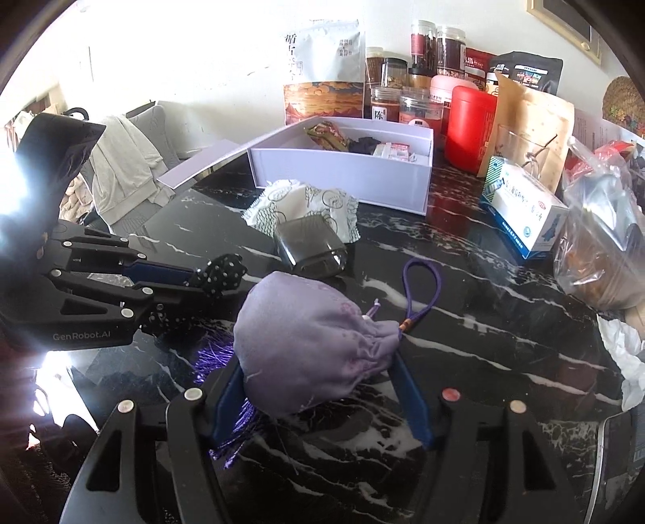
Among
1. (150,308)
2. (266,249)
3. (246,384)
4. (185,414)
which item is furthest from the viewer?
(266,249)

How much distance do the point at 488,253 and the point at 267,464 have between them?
0.855 ft

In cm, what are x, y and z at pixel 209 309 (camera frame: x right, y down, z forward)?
(-8.9, 2.5, 18.3)

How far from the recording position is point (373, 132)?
39.7 cm

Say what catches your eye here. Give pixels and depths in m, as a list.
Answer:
- sachet [311, 342]: 0.089 m

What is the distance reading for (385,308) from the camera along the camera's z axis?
0.176m

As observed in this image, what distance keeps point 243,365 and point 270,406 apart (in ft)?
0.065

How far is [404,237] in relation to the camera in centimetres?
23.2

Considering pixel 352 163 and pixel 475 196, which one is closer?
pixel 352 163

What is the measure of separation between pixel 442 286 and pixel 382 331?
11.3 centimetres

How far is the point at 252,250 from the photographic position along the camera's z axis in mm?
229

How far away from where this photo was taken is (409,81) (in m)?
0.407

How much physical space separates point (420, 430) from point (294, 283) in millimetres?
75

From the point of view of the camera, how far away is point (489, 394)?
12.1cm

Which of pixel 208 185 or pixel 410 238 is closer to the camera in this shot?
pixel 410 238

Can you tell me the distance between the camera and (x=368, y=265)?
207 mm

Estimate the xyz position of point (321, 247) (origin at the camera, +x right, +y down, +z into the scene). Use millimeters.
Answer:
(1, -22, 172)

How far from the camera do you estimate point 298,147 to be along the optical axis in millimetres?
386
